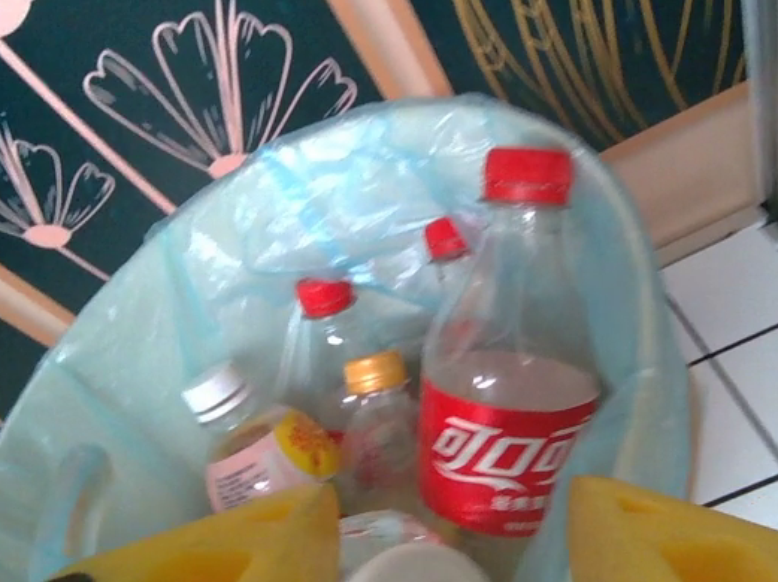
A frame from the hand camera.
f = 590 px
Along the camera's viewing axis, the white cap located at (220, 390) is 302 millimetres out.
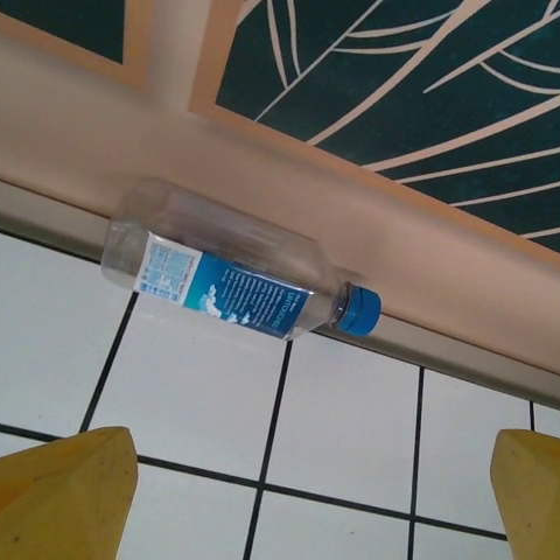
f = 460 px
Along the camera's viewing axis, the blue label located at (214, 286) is 250 millimetres out.
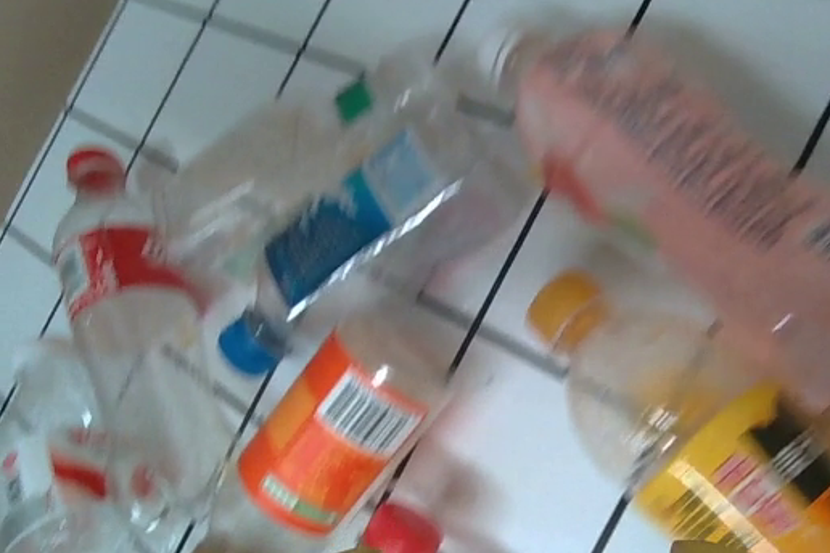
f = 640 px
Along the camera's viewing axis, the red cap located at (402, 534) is 249 millimetres out.
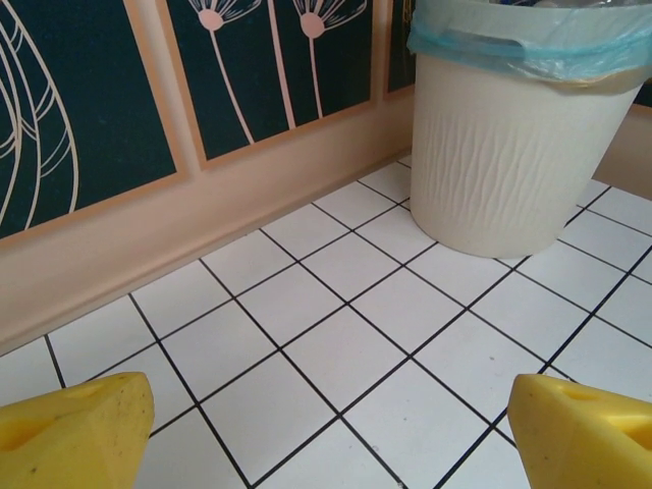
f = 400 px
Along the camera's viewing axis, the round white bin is 426 millimetres out.
